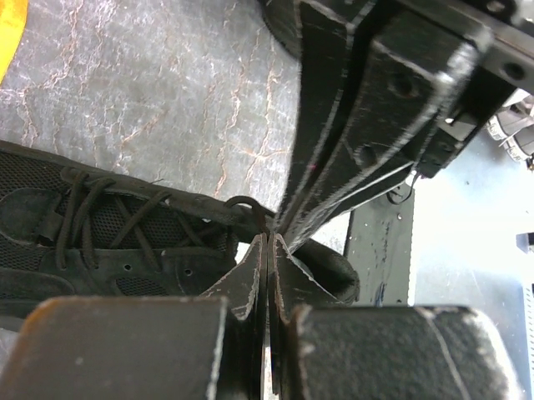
**Question:** How far do the fingertips need to slide left or right to match up with the shoe at <100, 242>?
**Answer:** Left by 8.5cm

**Question:** Quick one: depth of the shoe at <100, 242>?
**Answer:** 16.4cm

